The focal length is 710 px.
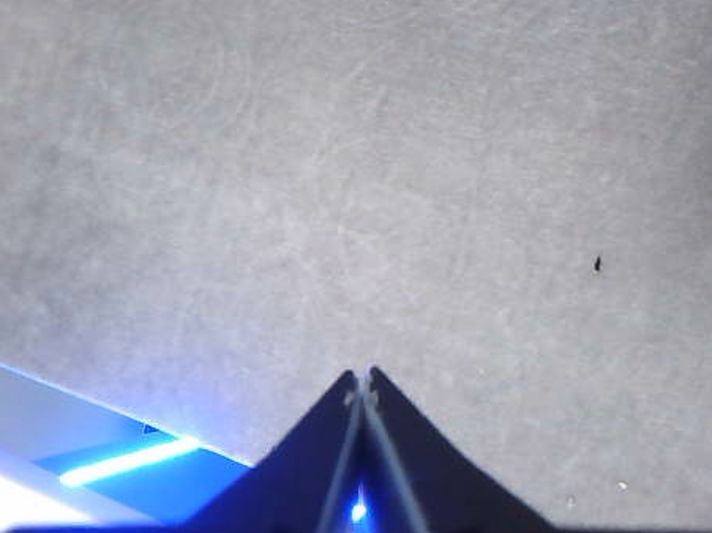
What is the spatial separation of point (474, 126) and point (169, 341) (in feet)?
0.556

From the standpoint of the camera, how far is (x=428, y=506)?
0.277 ft

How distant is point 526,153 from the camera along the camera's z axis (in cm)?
28.9

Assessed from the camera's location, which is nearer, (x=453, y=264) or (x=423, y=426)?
(x=423, y=426)

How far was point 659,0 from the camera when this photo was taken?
0.901 feet

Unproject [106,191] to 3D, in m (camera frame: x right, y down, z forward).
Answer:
(-0.119, -0.036, 0.340)

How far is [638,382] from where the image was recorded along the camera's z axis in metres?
0.280

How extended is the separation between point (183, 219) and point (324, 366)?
9.4 cm

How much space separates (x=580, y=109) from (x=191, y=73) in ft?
0.566

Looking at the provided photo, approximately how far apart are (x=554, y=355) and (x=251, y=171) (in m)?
0.154

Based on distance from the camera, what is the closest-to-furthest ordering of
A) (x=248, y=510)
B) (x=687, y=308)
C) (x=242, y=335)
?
1. (x=248, y=510)
2. (x=687, y=308)
3. (x=242, y=335)

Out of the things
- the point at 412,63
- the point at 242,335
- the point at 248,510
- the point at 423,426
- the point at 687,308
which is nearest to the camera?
the point at 248,510

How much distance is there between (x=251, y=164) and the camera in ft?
1.052

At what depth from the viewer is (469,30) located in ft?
0.964

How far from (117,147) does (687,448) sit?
27.9 cm

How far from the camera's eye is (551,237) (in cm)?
28.7

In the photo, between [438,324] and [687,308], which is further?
[438,324]

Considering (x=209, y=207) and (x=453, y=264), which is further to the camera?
(x=209, y=207)

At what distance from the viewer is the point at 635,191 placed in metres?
0.279

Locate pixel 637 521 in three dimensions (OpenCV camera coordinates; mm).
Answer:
(110, 100, 282)

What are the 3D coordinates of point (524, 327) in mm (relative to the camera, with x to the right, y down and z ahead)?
(69, 25, 291)

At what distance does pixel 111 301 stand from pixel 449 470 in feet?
0.918

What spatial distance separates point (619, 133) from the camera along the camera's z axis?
280 mm
